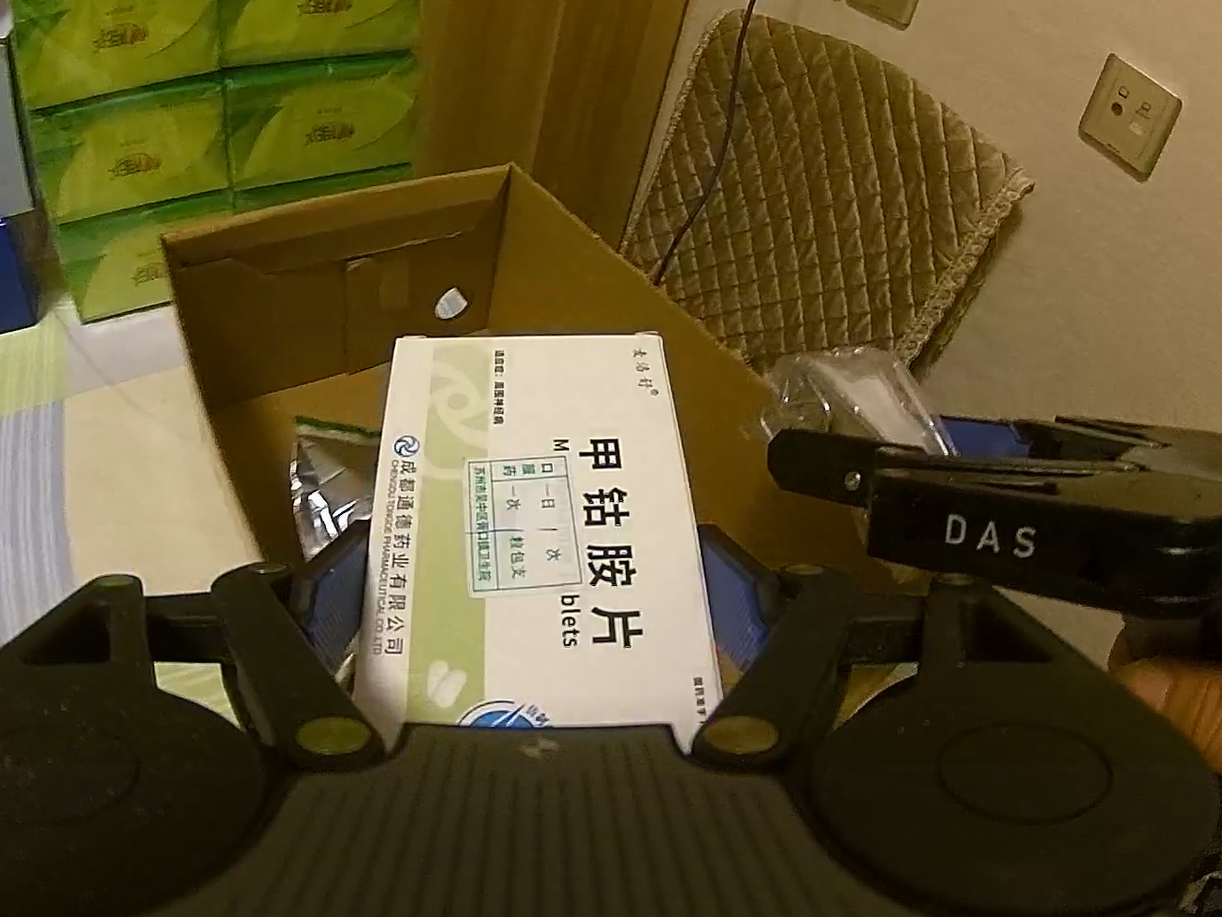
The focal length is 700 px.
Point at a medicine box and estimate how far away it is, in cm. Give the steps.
Position in the image: (533, 519)
Edges: (371, 533), (697, 541)
Apparent span = sqrt((697 - 371)^2 + (541 - 533)^2) = 326 px
True span: about 6.8 cm
Distance = focal length * true span / apparent span = 700 * 6.8 / 326 = 14.6 cm
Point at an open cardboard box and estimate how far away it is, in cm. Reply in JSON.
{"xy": [601, 294], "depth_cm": 37.7}
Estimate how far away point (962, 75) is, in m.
0.57
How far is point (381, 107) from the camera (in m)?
0.45
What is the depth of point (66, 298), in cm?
44.7
